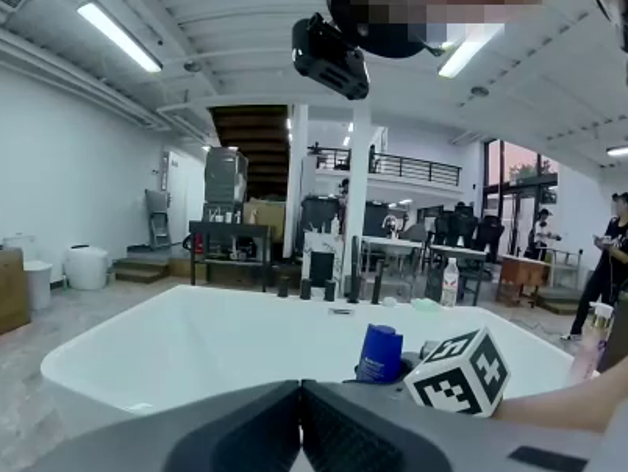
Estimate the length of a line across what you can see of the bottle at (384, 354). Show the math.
Physical size ≈ 5.4 cm
Opposite edges: (361, 352), (402, 356)
Apparent size = √((402 - 361)² + (356 - 352)²) = 41 px
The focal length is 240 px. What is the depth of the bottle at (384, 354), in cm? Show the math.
Distance = focal length × physical size / apparent size = 240 × 5.4 / 41 = 31.6 cm
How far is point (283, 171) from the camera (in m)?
4.303
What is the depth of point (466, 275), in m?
3.082
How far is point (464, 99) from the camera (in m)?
2.349
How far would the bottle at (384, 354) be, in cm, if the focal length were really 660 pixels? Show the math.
Distance = focal length × physical size / apparent size = 660 × 5.4 / 41 = 86.9 cm
